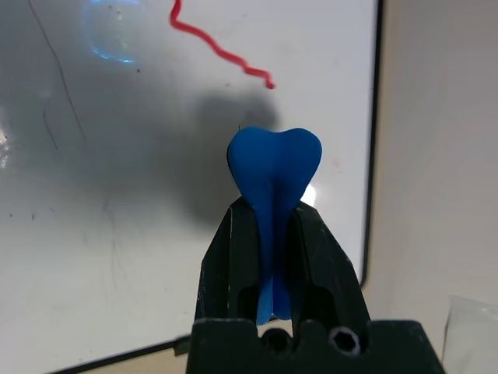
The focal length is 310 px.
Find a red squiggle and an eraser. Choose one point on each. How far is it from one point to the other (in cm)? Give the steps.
Red squiggle: pixel (219, 51), depth ≈ 12.3 cm
Eraser: pixel (274, 167), depth ≈ 10.8 cm
Difference across the image ≈ 5.2 cm
Depth difference = 12.3 - 10.8 = 1.5 cm
Distance = sqrt(difference across the image^2 + depth difference^2) = sqrt(5.2^2 + 1.5^2) = 5.4 cm
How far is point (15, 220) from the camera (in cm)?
12.2
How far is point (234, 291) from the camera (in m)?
0.076
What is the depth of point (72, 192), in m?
0.124
